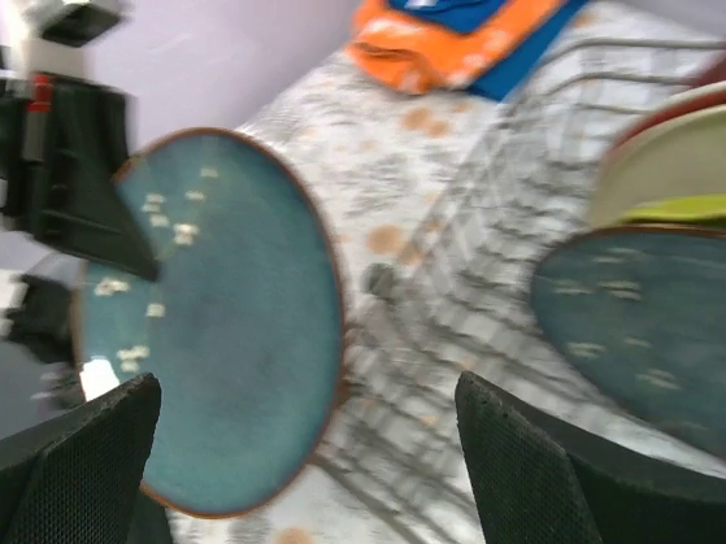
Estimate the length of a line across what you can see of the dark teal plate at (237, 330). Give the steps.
Physical span ≈ 20.3 cm
Opposite edges: (160, 500), (267, 152)
Span in the image = √((267 − 160)² + (500 − 152)²) = 364 px
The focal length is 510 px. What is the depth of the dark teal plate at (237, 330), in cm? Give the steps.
Distance = focal length × physical span ÷ span in the image = 510 × 20.3 ÷ 364 = 28.4 cm
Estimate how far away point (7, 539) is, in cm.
7.4
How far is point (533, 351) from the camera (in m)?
0.422
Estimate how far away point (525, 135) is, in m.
0.538
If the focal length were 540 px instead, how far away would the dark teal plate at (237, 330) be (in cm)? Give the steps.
Distance = focal length × physical span ÷ span in the image = 540 × 20.3 ÷ 364 = 30.1 cm
